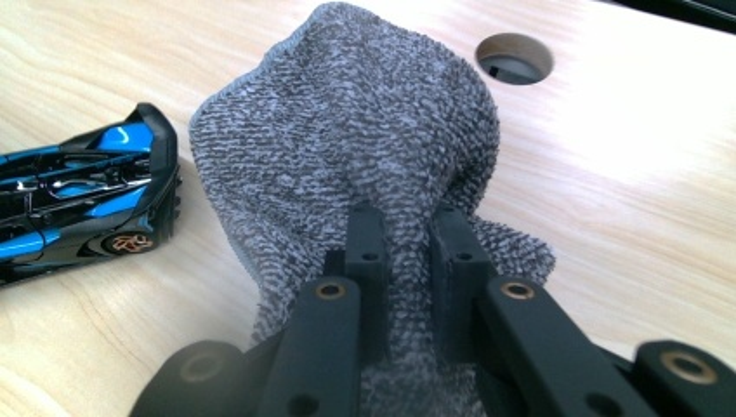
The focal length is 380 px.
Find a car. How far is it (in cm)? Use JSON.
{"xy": [78, 200], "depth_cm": 17.1}
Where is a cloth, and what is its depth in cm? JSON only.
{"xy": [348, 131], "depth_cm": 10.1}
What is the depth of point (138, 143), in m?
0.187
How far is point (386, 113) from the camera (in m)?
0.099
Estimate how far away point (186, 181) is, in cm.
20.9
